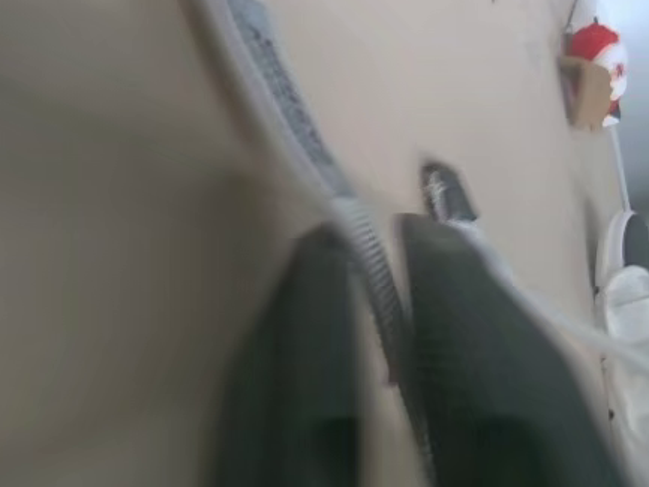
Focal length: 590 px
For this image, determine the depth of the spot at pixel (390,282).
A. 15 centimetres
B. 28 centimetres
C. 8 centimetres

C. 8 centimetres

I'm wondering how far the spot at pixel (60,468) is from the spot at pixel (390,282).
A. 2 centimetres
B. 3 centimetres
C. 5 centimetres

C. 5 centimetres

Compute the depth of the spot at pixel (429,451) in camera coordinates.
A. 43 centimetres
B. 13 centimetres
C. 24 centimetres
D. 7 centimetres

D. 7 centimetres

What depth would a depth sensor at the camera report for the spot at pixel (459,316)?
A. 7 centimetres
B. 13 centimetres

A. 7 centimetres

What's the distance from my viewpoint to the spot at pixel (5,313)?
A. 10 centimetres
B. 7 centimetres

B. 7 centimetres

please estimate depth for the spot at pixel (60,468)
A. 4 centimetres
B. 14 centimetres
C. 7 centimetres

C. 7 centimetres

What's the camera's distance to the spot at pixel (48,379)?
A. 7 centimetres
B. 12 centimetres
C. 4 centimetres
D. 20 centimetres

A. 7 centimetres

